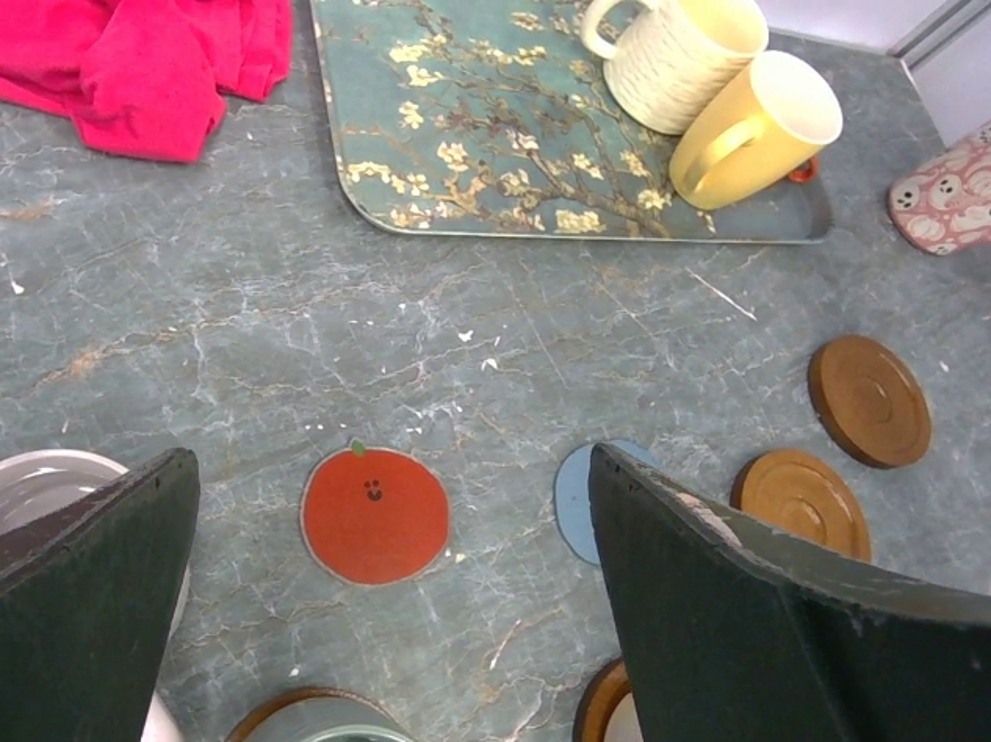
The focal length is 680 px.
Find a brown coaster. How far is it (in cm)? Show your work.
Position in the image: (869, 399)
Opposite edges: (832, 342), (907, 462)
Span in pixels = sqrt((907 - 832)**2 + (462 - 342)**2) = 142 px
True span ~ 10.6 cm
Depth = focal length * true span / span in pixels = 680 * 10.6 / 142 = 50.8 cm
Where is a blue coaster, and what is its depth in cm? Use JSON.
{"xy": [570, 481], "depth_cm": 43.0}
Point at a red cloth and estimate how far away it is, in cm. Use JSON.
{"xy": [118, 63], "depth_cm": 39.0}
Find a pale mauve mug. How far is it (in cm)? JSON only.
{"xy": [980, 188], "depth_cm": 56.8}
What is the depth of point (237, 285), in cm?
41.3
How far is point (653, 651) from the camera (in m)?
0.111
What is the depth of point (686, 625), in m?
0.098
